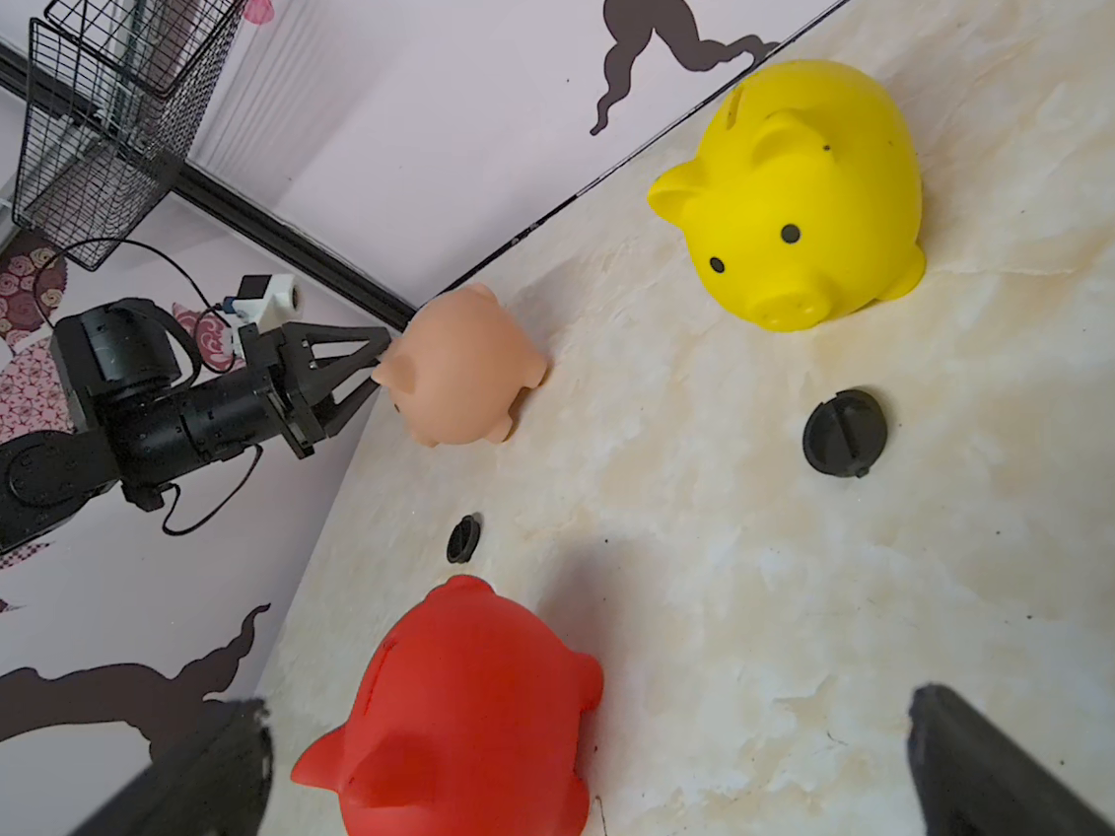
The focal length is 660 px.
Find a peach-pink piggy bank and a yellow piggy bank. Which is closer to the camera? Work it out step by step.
Peach-pink piggy bank: pixel (454, 372), depth ~ 50.2 cm
Yellow piggy bank: pixel (797, 203), depth ~ 26.0 cm
Depths: 26.0 < 50.2
Answer: yellow piggy bank
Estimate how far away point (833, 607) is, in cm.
26.0
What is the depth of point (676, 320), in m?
0.444
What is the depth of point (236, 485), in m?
0.813
